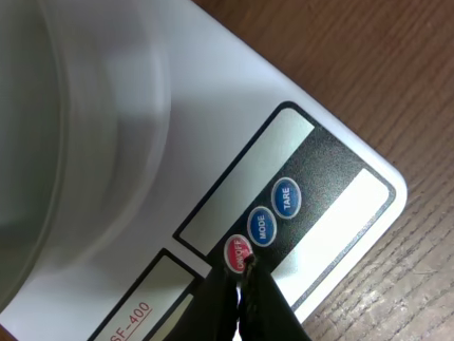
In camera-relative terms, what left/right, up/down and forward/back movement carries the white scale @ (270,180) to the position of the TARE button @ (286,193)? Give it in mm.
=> right 6; down 5; forward 0
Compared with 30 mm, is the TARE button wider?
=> No
